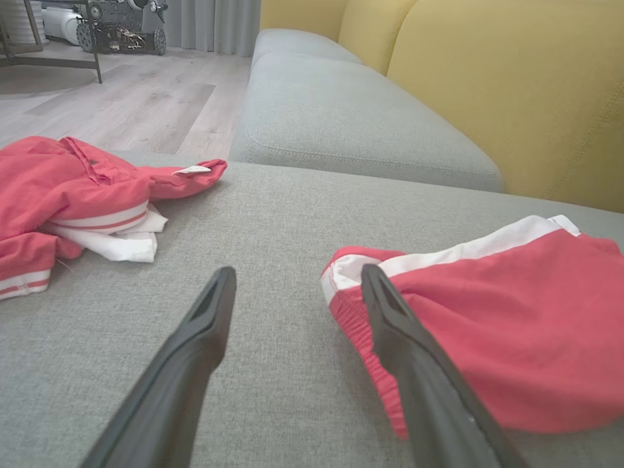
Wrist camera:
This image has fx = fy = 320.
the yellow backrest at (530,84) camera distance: 0.692 metres
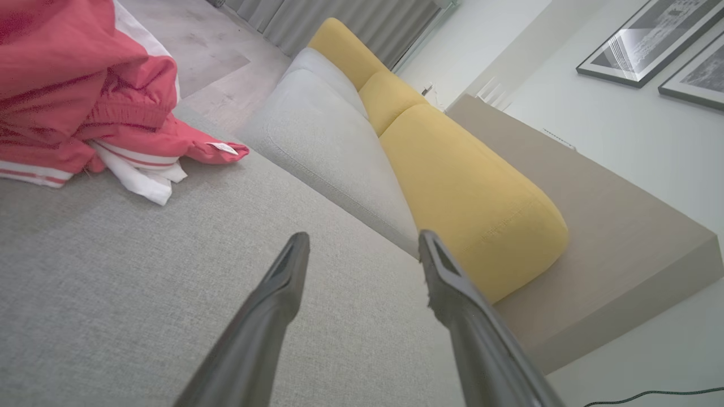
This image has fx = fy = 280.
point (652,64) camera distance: 1.197 metres
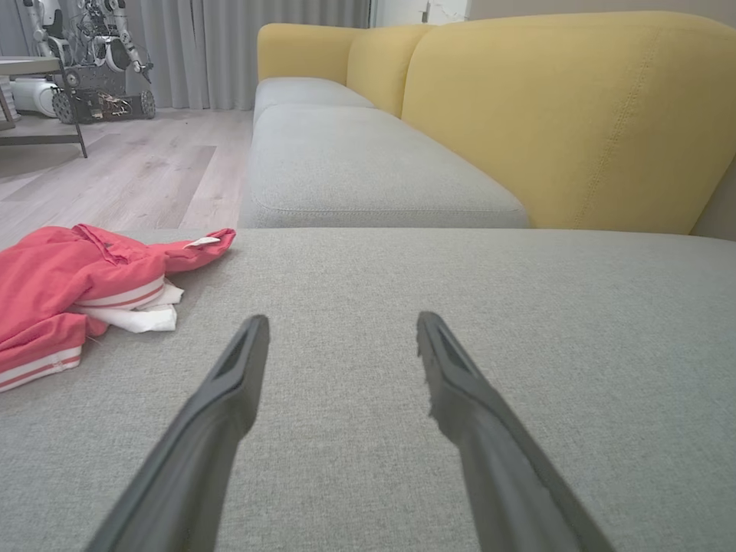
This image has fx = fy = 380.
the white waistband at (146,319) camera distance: 0.277 metres
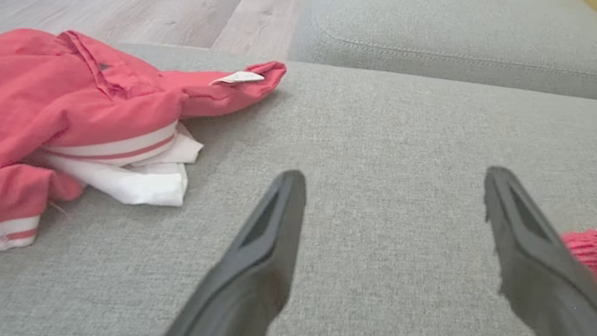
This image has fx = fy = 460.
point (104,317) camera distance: 0.217 metres
